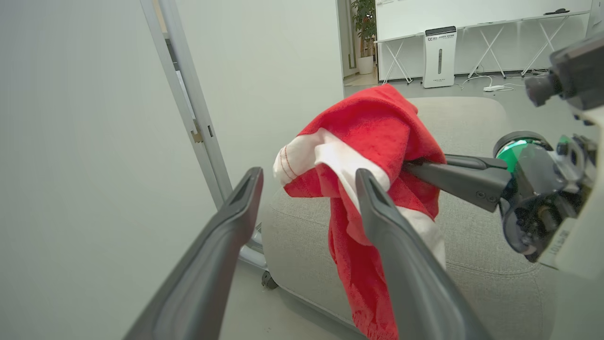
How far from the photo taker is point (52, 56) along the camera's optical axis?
1.239ft

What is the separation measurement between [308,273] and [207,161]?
1.371ft

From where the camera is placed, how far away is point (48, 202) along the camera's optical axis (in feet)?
1.293

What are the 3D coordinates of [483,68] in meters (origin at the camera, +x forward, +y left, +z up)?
(2.598, -2.087, 1.101)

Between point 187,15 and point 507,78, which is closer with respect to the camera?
point 187,15

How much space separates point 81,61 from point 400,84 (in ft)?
11.768

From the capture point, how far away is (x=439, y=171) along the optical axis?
162 mm

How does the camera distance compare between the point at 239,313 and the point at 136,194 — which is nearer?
the point at 136,194

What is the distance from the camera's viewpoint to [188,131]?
24.05 inches

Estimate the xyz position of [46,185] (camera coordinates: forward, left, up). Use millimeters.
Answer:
(390, 458, -39)

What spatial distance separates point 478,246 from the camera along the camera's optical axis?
0.326m

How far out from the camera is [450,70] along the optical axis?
2.649 metres

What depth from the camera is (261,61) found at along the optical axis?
2.588 feet

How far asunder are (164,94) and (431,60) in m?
3.019

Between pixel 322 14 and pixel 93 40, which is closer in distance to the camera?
pixel 93 40

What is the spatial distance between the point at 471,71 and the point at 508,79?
1.387 ft

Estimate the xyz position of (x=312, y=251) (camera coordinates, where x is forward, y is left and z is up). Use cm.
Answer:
(44.8, -2.0, -16.9)

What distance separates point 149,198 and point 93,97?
0.793 ft

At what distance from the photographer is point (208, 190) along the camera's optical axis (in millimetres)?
680

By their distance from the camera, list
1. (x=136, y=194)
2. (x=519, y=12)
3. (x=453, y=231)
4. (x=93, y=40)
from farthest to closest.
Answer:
(x=519, y=12) → (x=136, y=194) → (x=93, y=40) → (x=453, y=231)

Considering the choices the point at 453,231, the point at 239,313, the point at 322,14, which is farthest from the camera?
the point at 322,14

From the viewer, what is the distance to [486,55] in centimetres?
254.6

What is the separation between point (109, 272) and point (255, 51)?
713 millimetres
